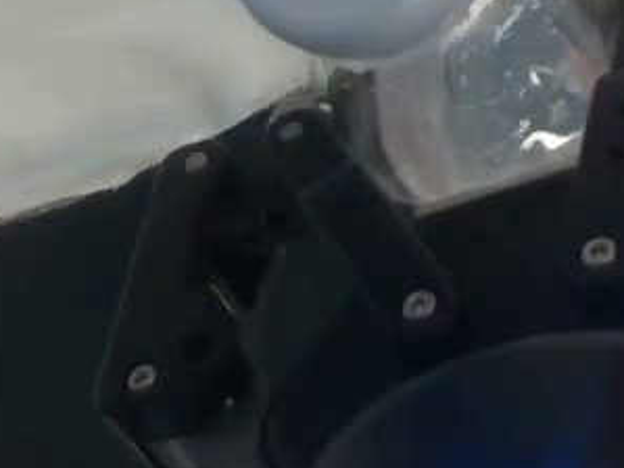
**How far does the surface at (149, 7) lie from the point of view of this shot? Give it in inches.**
~19.8 inches

**between the surface at (72, 32) and the surface at (42, 381) which is further from camera**
The surface at (42, 381)

**The surface at (115, 40): less than 10 inches from camera? (yes/no)**
No

**Need to know if the surface at (13, 402) is further from the camera than the surface at (111, 113). (yes/no)**
Yes

**Work out how far the surface at (30, 11) is from the camera's viewpoint. Give it in inches.**
~17.4 inches

**If you measured straight from the surface at (115, 40) to the surface at (42, 381) with a ruler, what would you get? Give it in inches.**
~24.0 inches

**Taking depth into account, what's the distance between the surface at (30, 11) and the surface at (72, 32)? Give it in inches.**
~2.0 inches

